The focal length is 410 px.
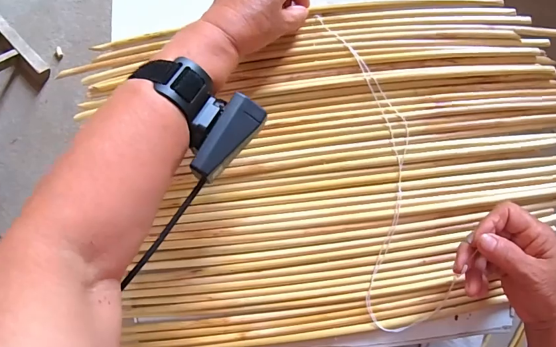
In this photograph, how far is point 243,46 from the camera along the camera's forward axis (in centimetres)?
31.6

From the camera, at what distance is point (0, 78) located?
0.699 m

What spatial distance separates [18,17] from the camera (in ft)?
2.318

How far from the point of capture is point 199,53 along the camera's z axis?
290 mm

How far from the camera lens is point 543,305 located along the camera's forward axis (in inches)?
10.39

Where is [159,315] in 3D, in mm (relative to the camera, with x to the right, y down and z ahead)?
(-126, 147, 397)

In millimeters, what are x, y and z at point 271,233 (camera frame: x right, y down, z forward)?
(-6, 56, 380)

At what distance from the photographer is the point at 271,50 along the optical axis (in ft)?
1.275

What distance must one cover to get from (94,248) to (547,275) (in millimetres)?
321

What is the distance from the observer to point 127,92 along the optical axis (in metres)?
0.262

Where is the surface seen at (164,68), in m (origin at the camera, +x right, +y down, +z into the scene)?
(-0.081, -0.075, 0.277)

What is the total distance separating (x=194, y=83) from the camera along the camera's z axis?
280 millimetres

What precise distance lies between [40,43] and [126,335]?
61.8cm

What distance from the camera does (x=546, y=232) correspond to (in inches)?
10.75
